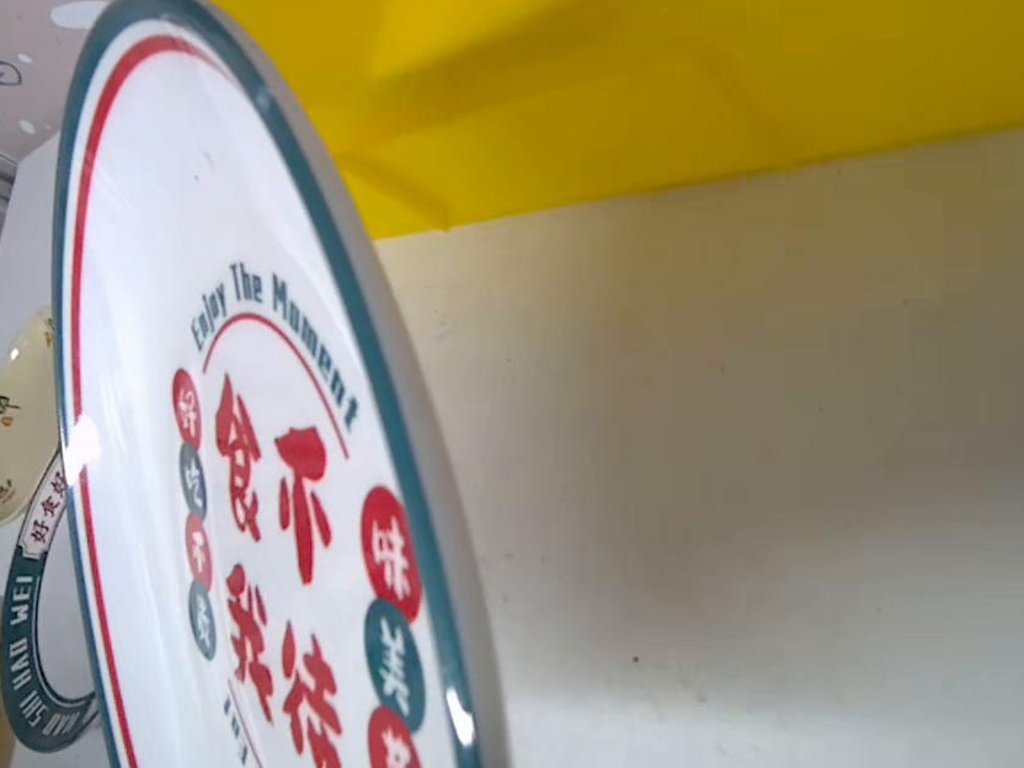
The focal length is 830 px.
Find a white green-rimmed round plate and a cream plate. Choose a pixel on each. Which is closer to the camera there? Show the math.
White green-rimmed round plate: at (283, 604), depth: about 15.9 cm
Cream plate: at (12, 456), depth: about 61.2 cm
Comparison: 15.9 < 61.2
Closer: white green-rimmed round plate
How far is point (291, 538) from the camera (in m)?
0.15
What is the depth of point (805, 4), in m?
0.19
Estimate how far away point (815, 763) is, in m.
0.22
